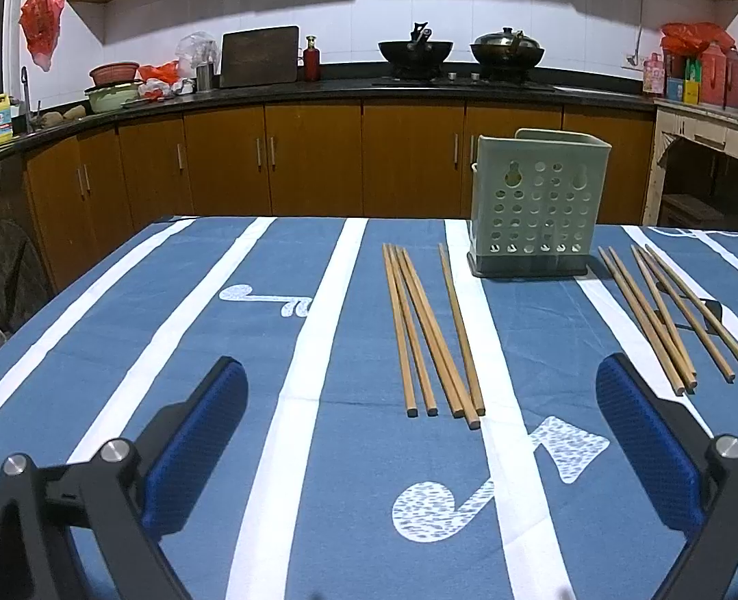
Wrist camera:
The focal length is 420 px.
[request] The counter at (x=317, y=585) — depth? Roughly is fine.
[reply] The depth is 17 cm.
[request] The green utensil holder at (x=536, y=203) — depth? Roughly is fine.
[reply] The depth is 38 cm.
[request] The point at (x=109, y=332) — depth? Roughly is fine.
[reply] The depth is 34 cm.
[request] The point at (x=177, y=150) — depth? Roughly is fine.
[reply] The depth is 159 cm.
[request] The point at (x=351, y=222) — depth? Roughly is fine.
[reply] The depth is 56 cm.
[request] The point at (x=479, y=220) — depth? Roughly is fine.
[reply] The depth is 40 cm.
